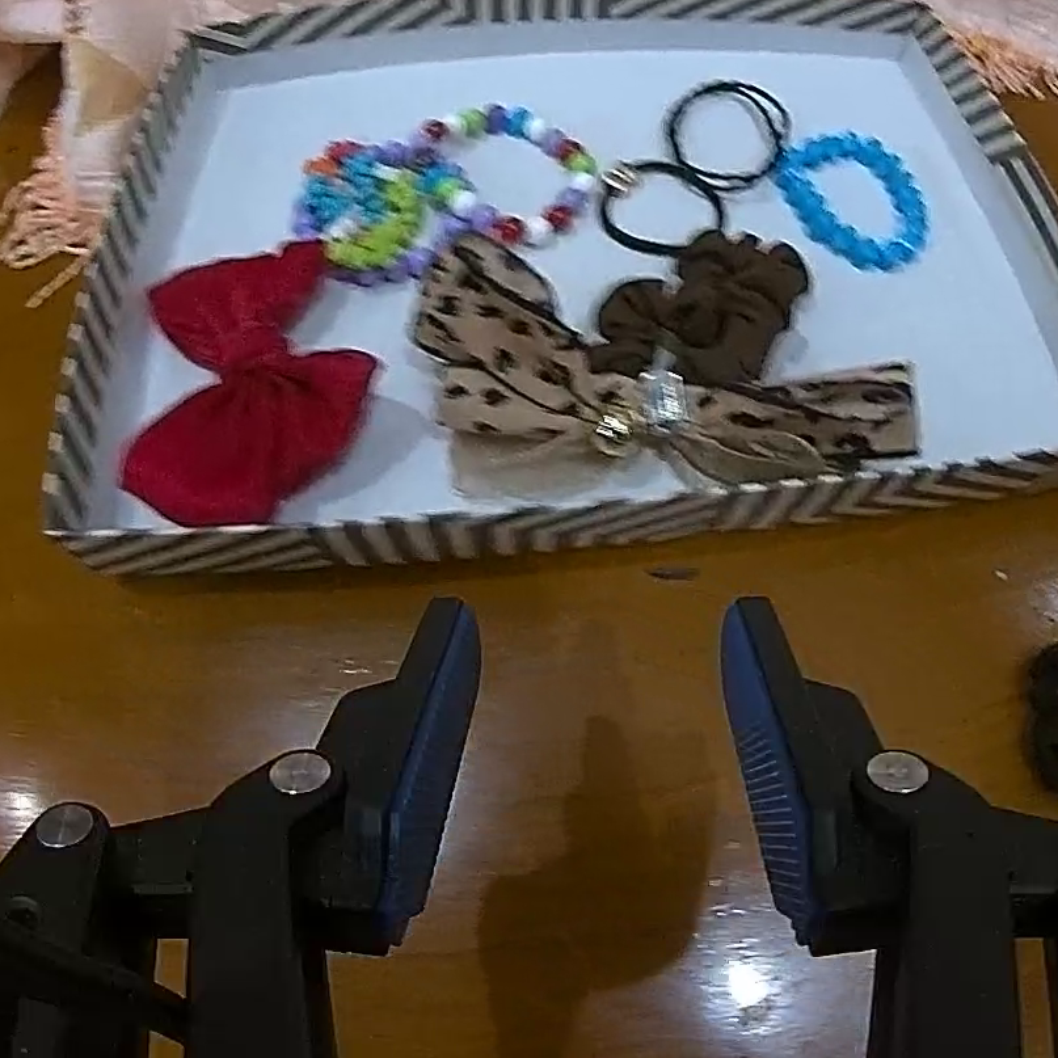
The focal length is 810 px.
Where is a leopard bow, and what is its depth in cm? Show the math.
Position in the image: (519, 382)
Edge pixels: (415, 319), (869, 457)
Span in the image = √((869 - 415)² + (457 - 319)²) = 475 px
True span ≈ 13.0 cm
Depth = focal length × true span / span in the image = 810 × 13.0 / 475 = 22.2 cm
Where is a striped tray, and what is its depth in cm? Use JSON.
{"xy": [1007, 329], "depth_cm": 26.8}
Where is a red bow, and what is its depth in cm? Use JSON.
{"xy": [257, 435], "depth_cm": 20.7}
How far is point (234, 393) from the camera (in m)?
0.22
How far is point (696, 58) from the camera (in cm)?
33.1
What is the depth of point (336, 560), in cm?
20.3
